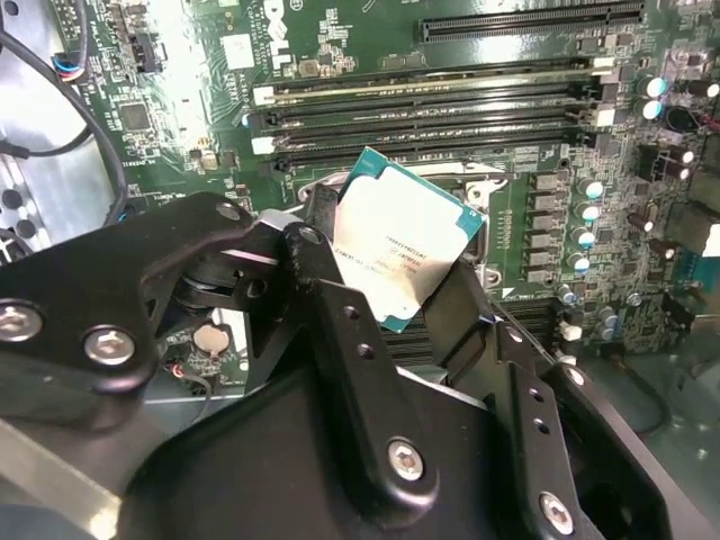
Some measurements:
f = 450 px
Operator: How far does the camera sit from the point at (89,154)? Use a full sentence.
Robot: In camera coordinates, the point at (89,154) has a depth of 22.7 cm.
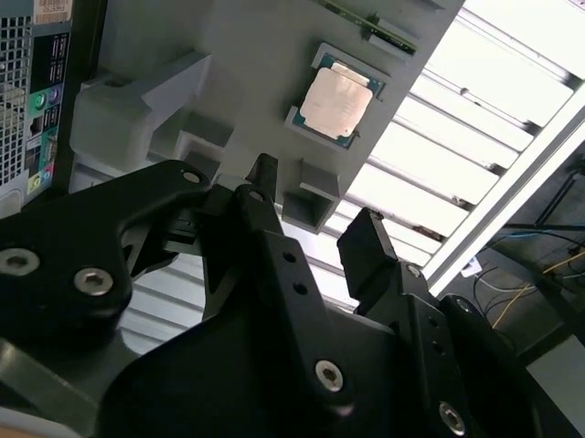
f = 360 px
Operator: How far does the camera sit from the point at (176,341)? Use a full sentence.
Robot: In camera coordinates, the point at (176,341) has a depth of 6.5 cm.
